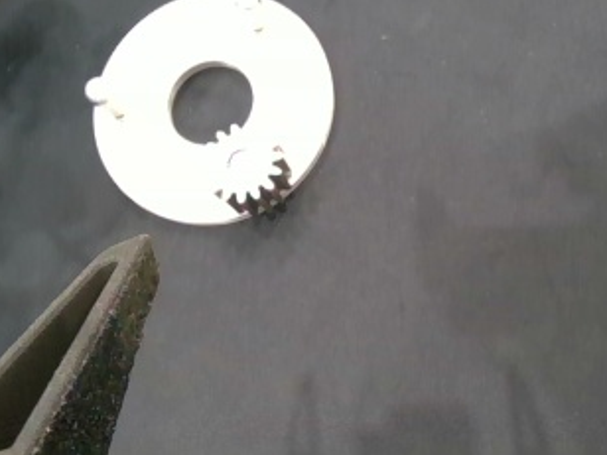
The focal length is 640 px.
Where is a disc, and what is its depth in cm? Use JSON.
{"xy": [296, 97], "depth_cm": 35.0}
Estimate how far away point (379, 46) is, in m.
0.357
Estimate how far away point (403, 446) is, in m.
0.320
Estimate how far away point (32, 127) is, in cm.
37.9
